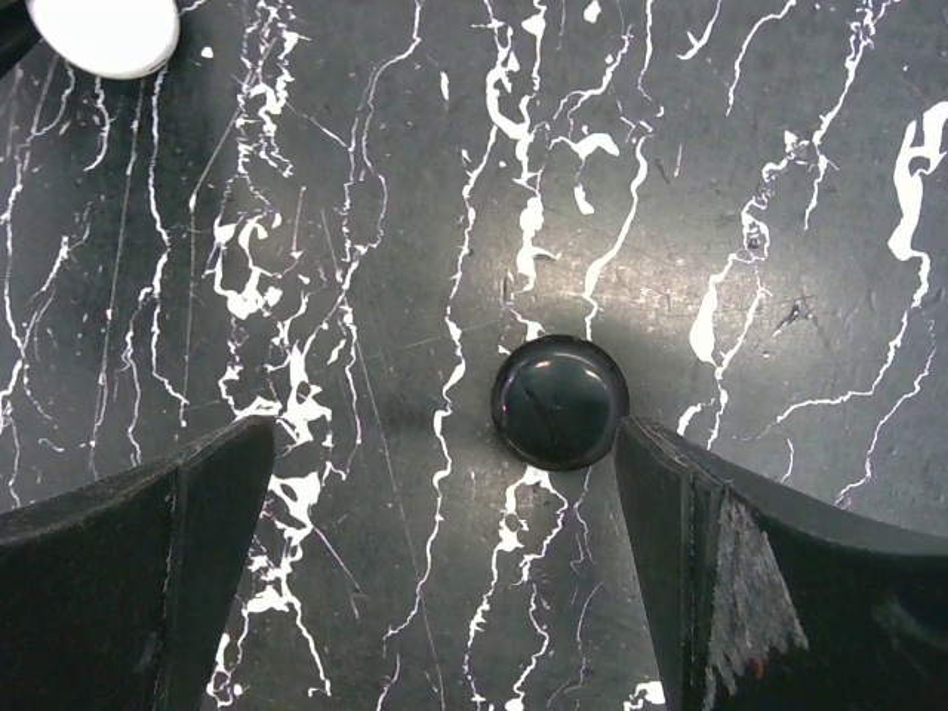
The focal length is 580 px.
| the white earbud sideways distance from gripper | left: 5.1 inches |
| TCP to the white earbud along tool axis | 6.3 inches |
